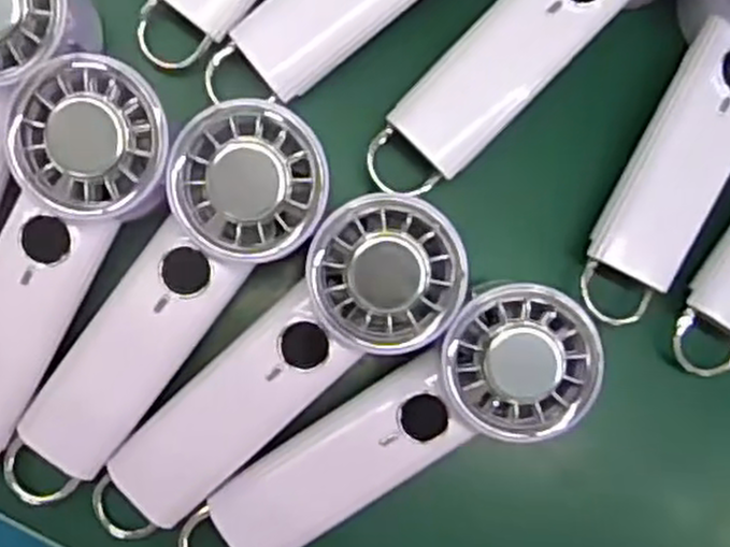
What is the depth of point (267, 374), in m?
0.325
